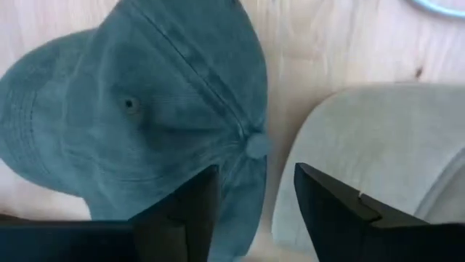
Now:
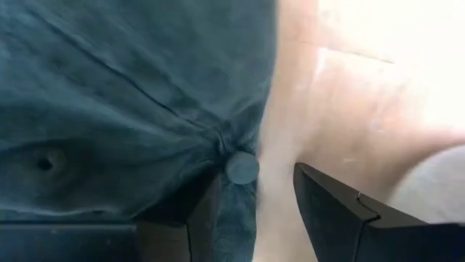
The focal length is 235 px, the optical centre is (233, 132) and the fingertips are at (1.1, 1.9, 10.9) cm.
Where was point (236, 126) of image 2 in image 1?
[250, 114]
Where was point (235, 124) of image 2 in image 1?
[248, 112]
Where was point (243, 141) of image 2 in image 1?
[256, 125]
